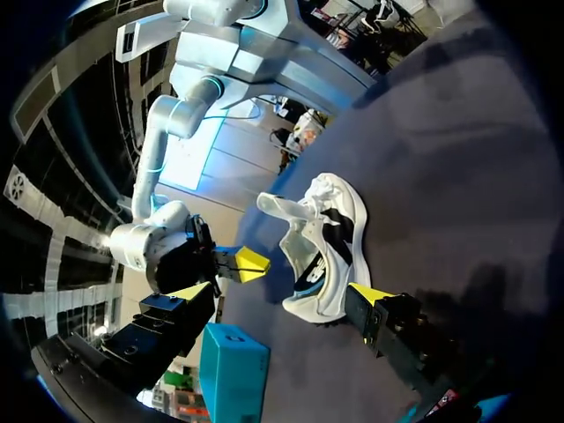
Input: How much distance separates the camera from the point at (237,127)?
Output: 2667mm.
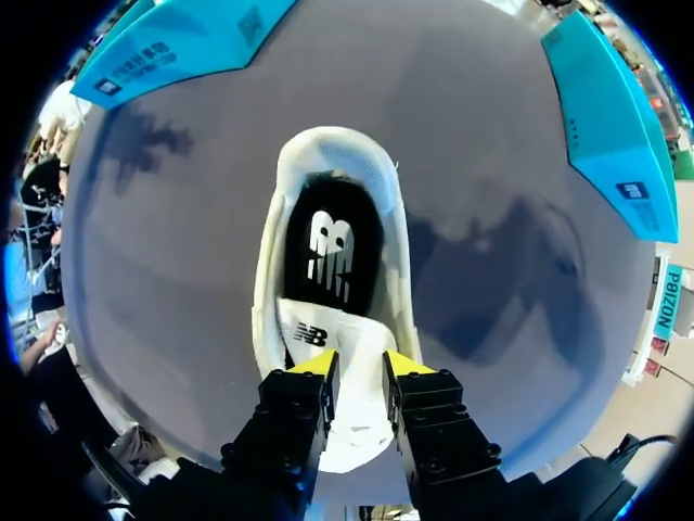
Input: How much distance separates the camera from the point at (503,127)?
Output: 176mm.
